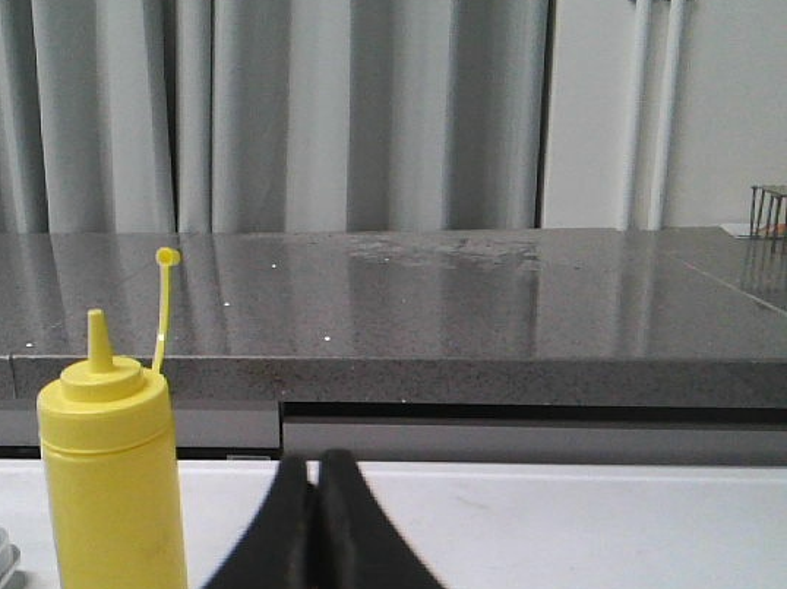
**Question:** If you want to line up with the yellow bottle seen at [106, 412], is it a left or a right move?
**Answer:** Left

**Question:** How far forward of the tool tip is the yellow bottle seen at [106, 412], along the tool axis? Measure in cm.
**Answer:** 19.1 cm

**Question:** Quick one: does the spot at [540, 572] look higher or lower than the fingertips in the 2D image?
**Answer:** Lower

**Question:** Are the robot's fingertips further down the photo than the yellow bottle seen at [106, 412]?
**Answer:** Yes

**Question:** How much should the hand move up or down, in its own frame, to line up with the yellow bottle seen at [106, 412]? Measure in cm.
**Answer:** Down 8.6 cm

